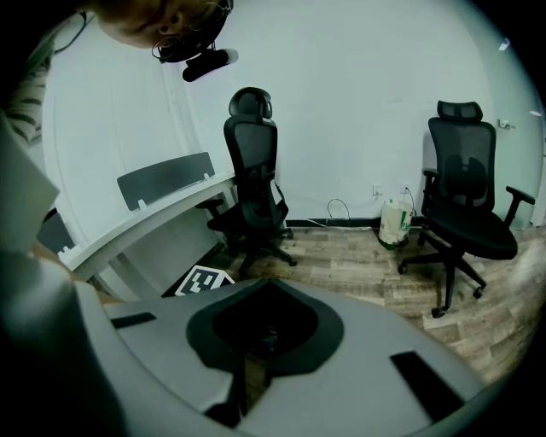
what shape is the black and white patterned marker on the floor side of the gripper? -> roughly square
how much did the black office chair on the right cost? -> i can't tell the chair's price from a photo.
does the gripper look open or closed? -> hard to tell from this view
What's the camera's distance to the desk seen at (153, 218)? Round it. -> 0.33m
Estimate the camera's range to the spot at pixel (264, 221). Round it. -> 0.76m
